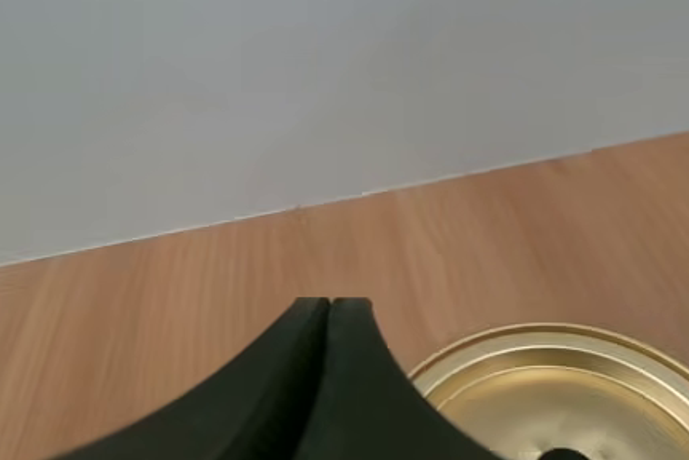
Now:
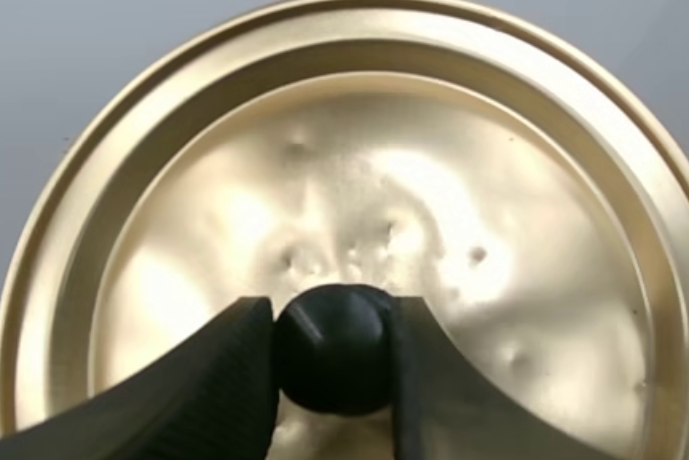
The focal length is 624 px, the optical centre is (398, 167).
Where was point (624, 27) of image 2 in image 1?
out of view
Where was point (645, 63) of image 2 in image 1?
out of view
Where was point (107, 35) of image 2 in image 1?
out of view
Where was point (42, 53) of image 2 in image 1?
out of view
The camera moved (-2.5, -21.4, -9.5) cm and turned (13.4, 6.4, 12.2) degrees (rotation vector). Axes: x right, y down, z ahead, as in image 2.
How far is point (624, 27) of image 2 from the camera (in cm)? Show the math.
In image 1: out of view, so can't triangulate
Estimated depth: about 46.3 cm
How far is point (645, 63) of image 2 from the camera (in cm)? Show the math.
In image 1: out of view, so can't triangulate
Estimated depth: about 48.4 cm
